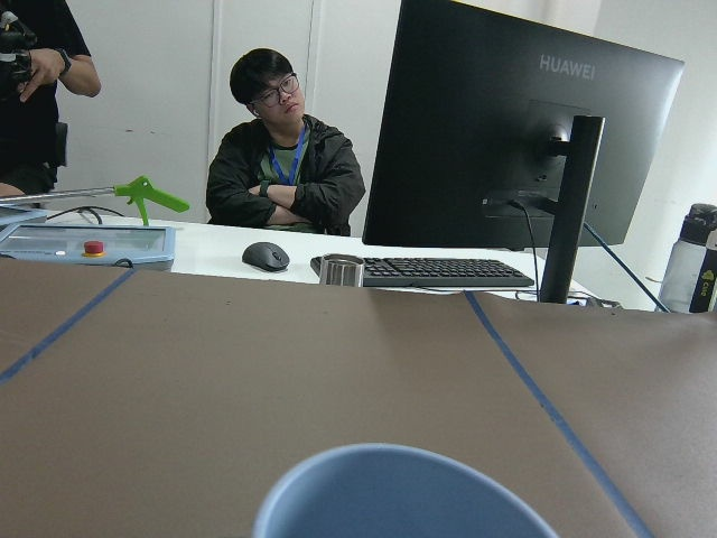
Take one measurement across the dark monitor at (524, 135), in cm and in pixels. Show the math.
Actual span: about 30.9 cm
Edges: (506, 246), (543, 25)
Span in the image = sqrt((543 - 506)^2 + (246 - 25)^2) = 224 px
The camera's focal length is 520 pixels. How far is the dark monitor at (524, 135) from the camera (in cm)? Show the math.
Depth = focal length * actual span / span in the image = 520 * 30.9 / 224 = 71.7 cm
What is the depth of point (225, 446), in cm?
31.8
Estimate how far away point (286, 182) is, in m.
1.441
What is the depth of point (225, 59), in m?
2.330
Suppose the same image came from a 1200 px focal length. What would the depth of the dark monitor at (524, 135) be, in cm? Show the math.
Depth = focal length * actual span / span in the image = 1200 * 30.9 / 224 = 165.5 cm
